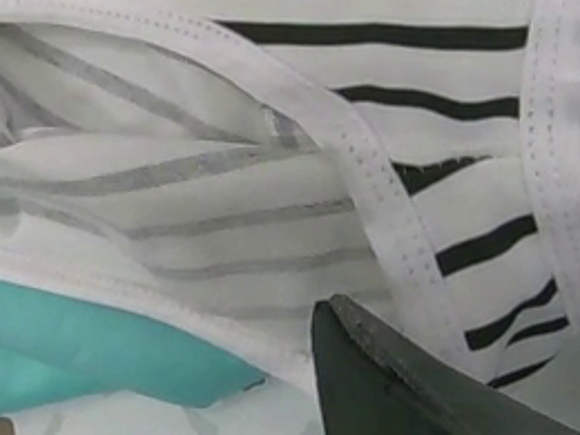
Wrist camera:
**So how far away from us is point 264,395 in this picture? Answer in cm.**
Roughly 29.6 centimetres.

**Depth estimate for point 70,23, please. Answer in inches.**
9.0 inches.

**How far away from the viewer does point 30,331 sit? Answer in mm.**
Somewhere near 272 millimetres.

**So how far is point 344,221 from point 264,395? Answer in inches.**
I'd say 4.3 inches.

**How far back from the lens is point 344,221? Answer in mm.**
It's 205 millimetres away.

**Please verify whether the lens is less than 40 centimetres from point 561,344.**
Yes.

